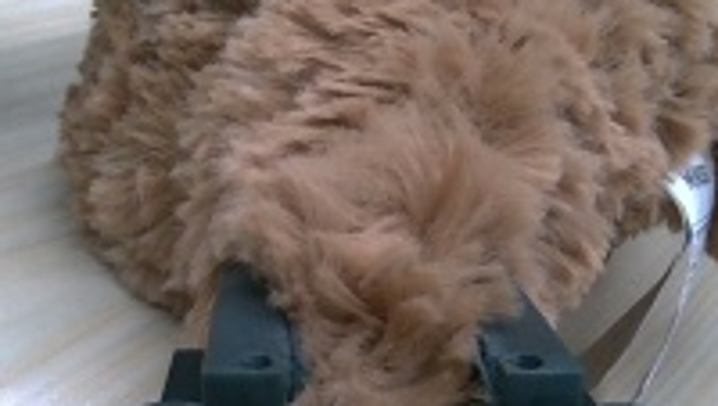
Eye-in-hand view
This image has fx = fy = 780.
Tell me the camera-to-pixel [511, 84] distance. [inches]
About 3.7 inches
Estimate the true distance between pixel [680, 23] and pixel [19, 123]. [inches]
About 6.0 inches
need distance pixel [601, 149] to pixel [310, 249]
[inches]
About 1.5 inches
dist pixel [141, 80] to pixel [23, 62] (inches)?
About 3.7 inches
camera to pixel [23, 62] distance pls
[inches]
About 8.3 inches
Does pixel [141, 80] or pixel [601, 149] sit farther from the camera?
Pixel [141, 80]
